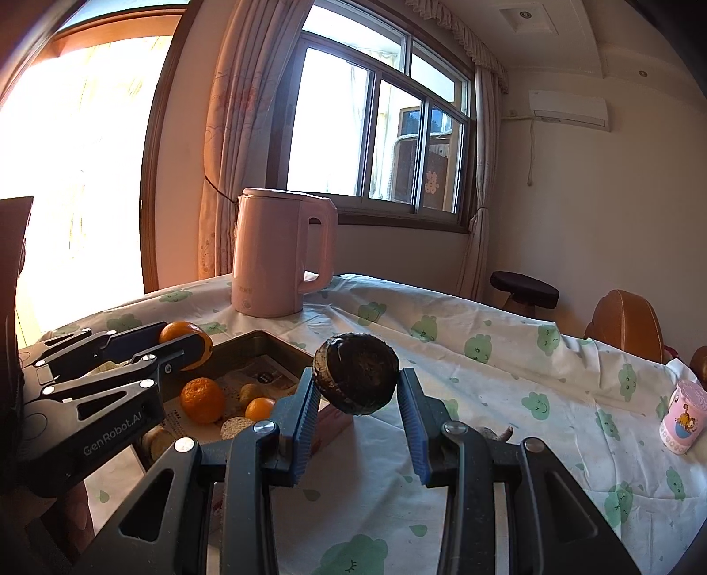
The point at (238, 398) is at a depth of twenty-six centimetres.
The camera is separated from the point at (133, 277) by eighty-two centimetres.
Seen from the camera, of the point at (584, 317) and the point at (546, 329) the further one is the point at (584, 317).
The point at (420, 120) is farther from the camera than the point at (375, 312) by one hundred fourteen centimetres.
As far as I can tell, the point at (558, 320) is one hundred ninety-two centimetres from the camera.
